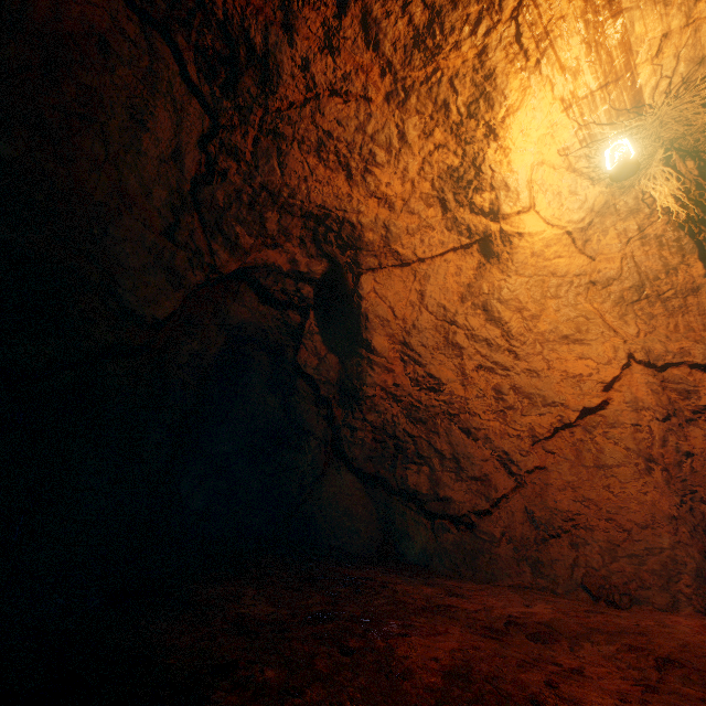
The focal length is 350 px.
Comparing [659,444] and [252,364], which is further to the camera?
[252,364]

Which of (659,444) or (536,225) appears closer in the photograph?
(659,444)

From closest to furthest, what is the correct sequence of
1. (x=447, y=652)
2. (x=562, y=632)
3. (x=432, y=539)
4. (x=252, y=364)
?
(x=447, y=652) → (x=562, y=632) → (x=432, y=539) → (x=252, y=364)

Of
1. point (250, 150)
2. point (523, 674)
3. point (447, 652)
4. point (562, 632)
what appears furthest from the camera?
point (250, 150)

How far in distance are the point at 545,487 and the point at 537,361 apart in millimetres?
1647

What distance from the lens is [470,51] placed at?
328 cm

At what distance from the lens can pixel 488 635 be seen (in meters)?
2.29

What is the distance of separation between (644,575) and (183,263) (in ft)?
17.4

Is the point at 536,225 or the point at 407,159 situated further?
the point at 536,225

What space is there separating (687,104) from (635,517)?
4.31m

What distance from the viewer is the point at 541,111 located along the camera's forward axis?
373cm

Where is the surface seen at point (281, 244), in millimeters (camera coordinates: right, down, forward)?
(-913, -1394, 4527)

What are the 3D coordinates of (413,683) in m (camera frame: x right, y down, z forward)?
(0.26, 1.43, 1.53)

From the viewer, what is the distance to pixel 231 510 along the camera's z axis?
5.06m

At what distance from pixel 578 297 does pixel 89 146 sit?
5856mm

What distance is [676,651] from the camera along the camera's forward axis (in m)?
1.94

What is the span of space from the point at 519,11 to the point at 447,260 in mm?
2631

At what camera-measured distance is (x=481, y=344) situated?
5051 millimetres

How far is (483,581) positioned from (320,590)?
182 centimetres

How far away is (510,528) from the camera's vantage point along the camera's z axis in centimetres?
392

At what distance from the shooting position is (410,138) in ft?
13.1

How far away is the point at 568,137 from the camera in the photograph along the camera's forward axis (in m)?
4.16

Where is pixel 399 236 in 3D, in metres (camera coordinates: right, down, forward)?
(0.65, -1.61, 4.88)
